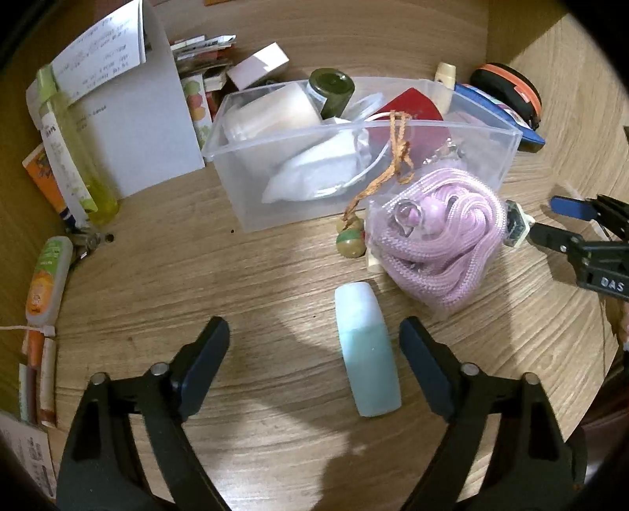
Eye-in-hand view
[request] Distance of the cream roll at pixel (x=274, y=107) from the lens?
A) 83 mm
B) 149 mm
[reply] B) 149 mm
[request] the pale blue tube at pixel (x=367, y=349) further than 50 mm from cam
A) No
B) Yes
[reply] B) Yes
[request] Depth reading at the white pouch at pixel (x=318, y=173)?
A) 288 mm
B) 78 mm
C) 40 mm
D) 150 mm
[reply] D) 150 mm
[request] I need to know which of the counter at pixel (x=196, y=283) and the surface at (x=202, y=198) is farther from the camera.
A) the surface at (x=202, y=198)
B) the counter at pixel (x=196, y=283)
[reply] A) the surface at (x=202, y=198)
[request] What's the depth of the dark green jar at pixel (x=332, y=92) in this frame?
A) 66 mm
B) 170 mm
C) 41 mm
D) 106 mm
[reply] B) 170 mm
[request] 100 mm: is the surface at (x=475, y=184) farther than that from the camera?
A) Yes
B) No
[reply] A) Yes
